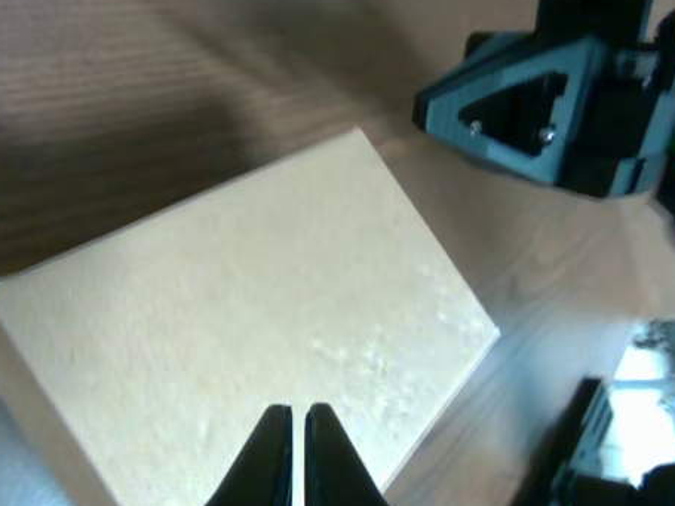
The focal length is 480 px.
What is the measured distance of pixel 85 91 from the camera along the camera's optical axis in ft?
0.854

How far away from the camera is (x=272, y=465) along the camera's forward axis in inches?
2.65

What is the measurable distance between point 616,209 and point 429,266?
0.762 metres

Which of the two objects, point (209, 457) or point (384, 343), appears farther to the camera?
point (384, 343)

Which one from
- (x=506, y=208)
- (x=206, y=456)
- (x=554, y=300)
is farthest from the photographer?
(x=554, y=300)

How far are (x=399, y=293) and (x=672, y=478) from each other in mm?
406

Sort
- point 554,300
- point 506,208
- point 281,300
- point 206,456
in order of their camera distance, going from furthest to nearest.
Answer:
point 554,300 > point 506,208 > point 281,300 > point 206,456

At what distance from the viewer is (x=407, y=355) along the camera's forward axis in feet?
0.839

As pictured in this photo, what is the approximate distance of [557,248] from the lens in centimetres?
68.6

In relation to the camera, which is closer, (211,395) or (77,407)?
(77,407)

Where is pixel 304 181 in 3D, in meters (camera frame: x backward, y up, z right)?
(-0.230, 0.034, -0.016)

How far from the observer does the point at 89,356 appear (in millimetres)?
148

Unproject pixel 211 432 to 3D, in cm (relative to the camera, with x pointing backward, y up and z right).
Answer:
(-17.1, -6.6, -4.6)

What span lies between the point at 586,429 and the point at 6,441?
604 millimetres

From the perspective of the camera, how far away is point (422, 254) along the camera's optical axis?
0.281 metres

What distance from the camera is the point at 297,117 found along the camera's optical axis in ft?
1.228

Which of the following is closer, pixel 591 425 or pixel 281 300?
pixel 281 300

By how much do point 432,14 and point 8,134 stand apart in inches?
18.14

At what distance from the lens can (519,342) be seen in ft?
1.880

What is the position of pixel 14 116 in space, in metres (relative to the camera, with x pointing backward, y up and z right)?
(-0.232, 0.070, -0.166)

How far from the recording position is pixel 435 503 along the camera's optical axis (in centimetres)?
42.5

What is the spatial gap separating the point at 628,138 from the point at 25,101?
290 millimetres

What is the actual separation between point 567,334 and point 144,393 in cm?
63.9
